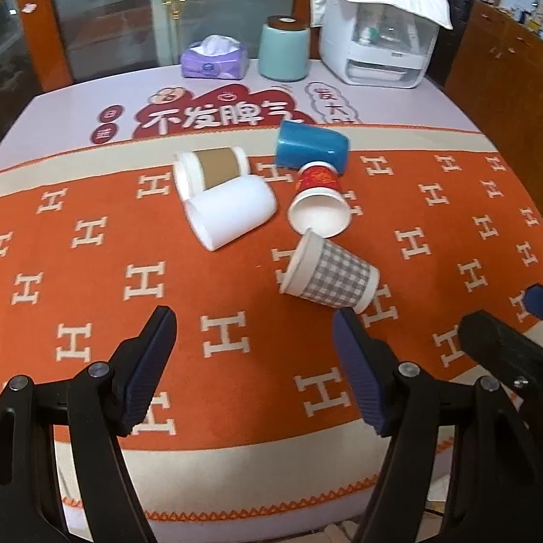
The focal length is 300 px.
Were the plain white cup located at column 232, row 213 and the grey checked paper cup located at column 331, row 276 swapped, would the camera then see the grey checked paper cup located at column 331, row 276 to the left or right of the plain white cup located at column 232, row 213?
Answer: left
Imagine a barrier running down the left edge of the frame. Which would be nearer to it sideways, the brown-sleeved cup located at column 210, row 168 or the blue cup located at column 310, row 147?
Answer: the brown-sleeved cup
Listing the brown-sleeved cup located at column 210, row 168 and the grey checked paper cup located at column 331, row 276 by position from left to right, someone accidentally reversed the order. Which ended up first, the grey checked paper cup located at column 331, row 276 or the brown-sleeved cup located at column 210, row 168?
Answer: the grey checked paper cup
